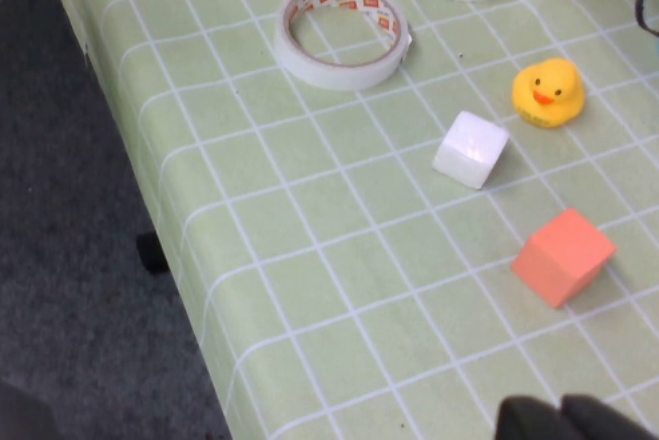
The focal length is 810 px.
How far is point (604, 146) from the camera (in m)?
0.548
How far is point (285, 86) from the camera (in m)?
0.565
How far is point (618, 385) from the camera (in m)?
0.459
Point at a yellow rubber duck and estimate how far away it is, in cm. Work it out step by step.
Location: (547, 87)
Opposite edges: (536, 64), (560, 125)
Size in the image = sqrt((560 - 536)**2 + (125 - 64)**2) = 66 px
Real size ~ 4.4 cm
Distance from the camera = focal length * real size / size in the image = 810 * 4.4 / 66 = 54.0 cm
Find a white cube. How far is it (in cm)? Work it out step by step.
Location: (472, 146)
Opposite edges: (455, 178), (486, 120)
Size in the image = sqrt((486 - 455)**2 + (178 - 120)**2) = 66 px
Real size ~ 4.1 cm
Distance from the camera = focal length * real size / size in the image = 810 * 4.1 / 66 = 50.3 cm
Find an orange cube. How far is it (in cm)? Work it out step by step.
Location: (564, 254)
Opposite edges: (533, 290), (592, 225)
Size in the image = sqrt((592 - 533)**2 + (290 - 225)**2) = 88 px
Real size ~ 5.0 cm
Distance from the camera = focal length * real size / size in the image = 810 * 5.0 / 88 = 46.0 cm
